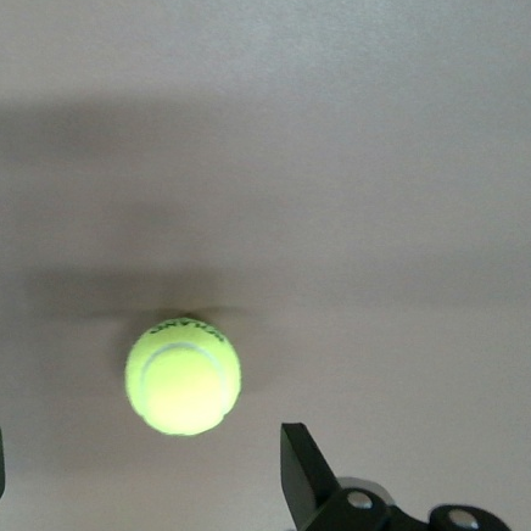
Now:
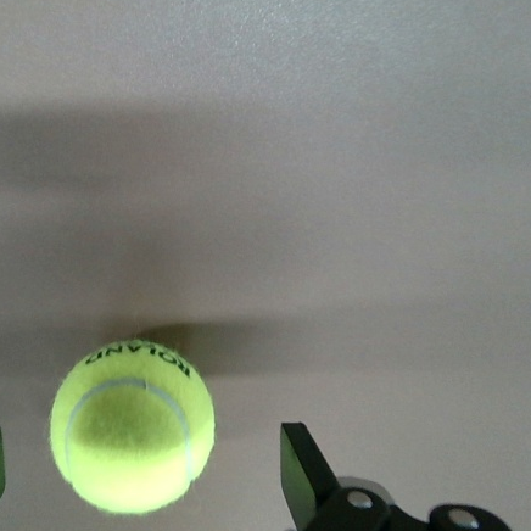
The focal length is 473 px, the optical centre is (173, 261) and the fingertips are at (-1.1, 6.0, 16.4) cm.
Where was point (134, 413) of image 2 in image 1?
[187, 366]
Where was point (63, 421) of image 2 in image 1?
[137, 372]
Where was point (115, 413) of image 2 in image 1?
[173, 367]
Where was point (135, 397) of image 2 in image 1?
[187, 356]
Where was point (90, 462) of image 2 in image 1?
[157, 400]
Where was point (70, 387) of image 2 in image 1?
[140, 350]
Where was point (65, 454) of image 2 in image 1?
[138, 396]
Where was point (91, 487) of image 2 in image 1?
[157, 417]
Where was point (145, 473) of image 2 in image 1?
[193, 406]
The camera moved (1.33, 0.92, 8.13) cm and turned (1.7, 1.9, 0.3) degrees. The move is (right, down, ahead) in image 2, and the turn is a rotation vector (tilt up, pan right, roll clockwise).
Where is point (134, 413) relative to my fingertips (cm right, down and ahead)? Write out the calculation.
In image 1: (187, 366)
Lens distortion: small
With the camera's turn undone = (187, 366) rotated by (-1.7, -1.9, -0.3) degrees = (172, 381)
Shift in x = 172 - 134 = 38 px
Pixels from centre = 172 - 173 = -1 px
Depth = (focal length * move right - pixels from centre * move ahead) / shift = (473 * 1.33 - (-1) * 8.13) / 38 = (629.09 - (-8.13)) / 38 = 637.22 / 38 = 16.8 cm
Right of the camera = (x - centre x) * depth / focal length = (134 - 173) * 16.8 / 473 = -1.4 cm
Down from the camera = (y - centre y) * depth / focal length = (413 - 261) * 16.8 / 473 = 5.4 cm
From the fingertips = (right, down, depth) - fingertips = (-1.4, 5.4, 16.8) - (-1.1, 6.0, 16.4) = (-0.3, -0.6, 0.4) cm
Is that point where the fingertips would close? yes
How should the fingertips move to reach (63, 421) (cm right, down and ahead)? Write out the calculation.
In image 1: (137, 372)
Lens distortion: small
With the camera's turn undone = (137, 372) rotated by (-1.7, -1.9, -0.3) degrees = (121, 388)
Shift in x = 121 - 63 = 58 px
Pixels from centre = 121 - 173 = -52 px
Depth = (focal length * move right - pixels from centre * move ahead) / shift = (473 * 1.33 - (-52) * 8.13) / 58 = (629.09 - (-422.76)) / 58 = 1051.85 / 58 = 18.1 cm
Right of the camera = (x - centre x) * depth / focal length = (63 - 173) * 18.1 / 473 = -4.2 cm
Down from the camera = (y - centre y) * depth / focal length = (421 - 261) * 18.1 / 473 = 6.1 cm
From the fingertips = (right, down, depth) - fingertips = (-4.2, 6.1, 18.1) - (-1.1, 6.0, 16.4) = (-3.1, 0.1, 1.7) cm
Is that point where the fingertips would close? no
